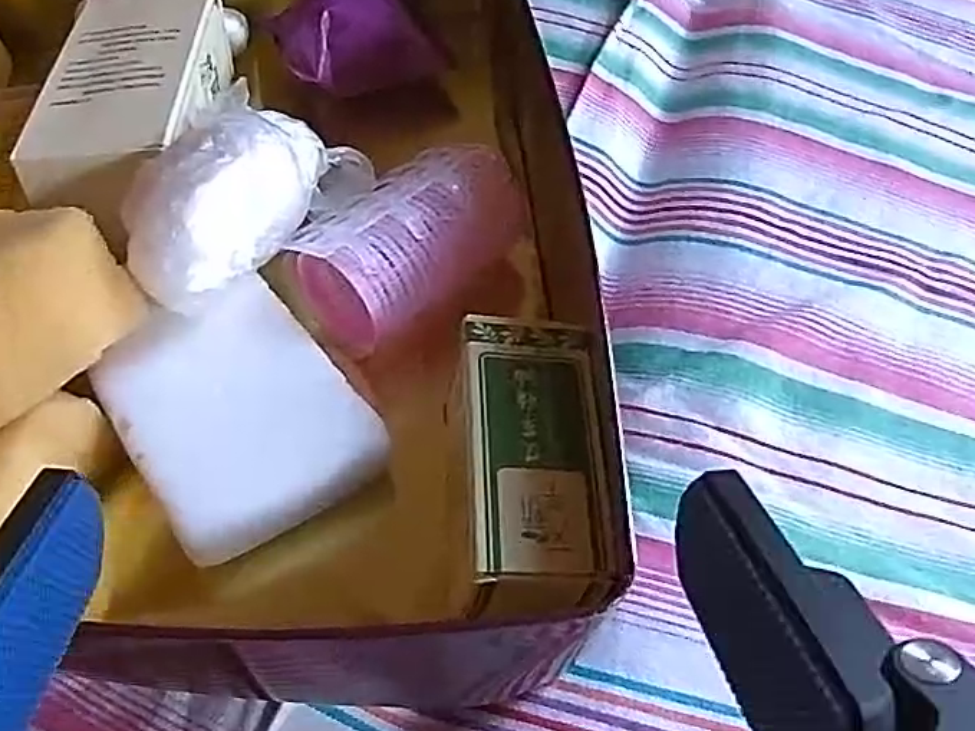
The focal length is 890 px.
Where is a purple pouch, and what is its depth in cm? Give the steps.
Location: (359, 39)
Opposite edges: (279, 52), (419, 26)
Span in pixels = √((419 − 279)² + (52 − 26)²) = 142 px
Actual span ≈ 5.3 cm
Distance = focal length × actual span / span in pixels = 890 × 5.3 / 142 = 33.2 cm
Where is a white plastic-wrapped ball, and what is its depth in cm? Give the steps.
Location: (216, 204)
Opposite edges: (169, 145), (269, 258)
Span in pixels = √((269 − 169)² + (258 − 145)²) = 151 px
Actual span ≈ 4.1 cm
Distance = focal length × actual span / span in pixels = 890 × 4.1 / 151 = 24.2 cm
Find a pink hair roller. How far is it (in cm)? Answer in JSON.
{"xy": [409, 247], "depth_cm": 24.0}
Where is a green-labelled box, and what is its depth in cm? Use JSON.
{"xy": [539, 455], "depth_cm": 19.0}
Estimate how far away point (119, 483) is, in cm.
22.0
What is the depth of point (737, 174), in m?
0.30
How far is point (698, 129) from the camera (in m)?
0.33
